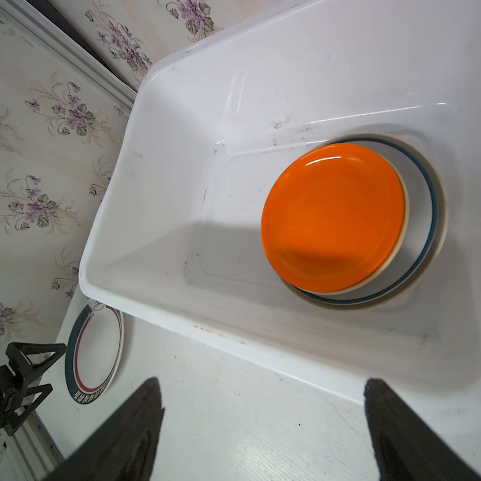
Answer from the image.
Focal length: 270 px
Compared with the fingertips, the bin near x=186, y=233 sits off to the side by 12.3cm left.
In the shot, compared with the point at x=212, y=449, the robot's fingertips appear higher.
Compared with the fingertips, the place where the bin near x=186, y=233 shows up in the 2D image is higher.
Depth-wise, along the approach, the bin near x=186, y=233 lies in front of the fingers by 35.0cm.
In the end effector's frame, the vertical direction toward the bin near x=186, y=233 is down.
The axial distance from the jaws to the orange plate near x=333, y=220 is 20.1cm.
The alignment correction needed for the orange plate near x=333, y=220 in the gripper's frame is 7.8cm right and 2.3cm down.
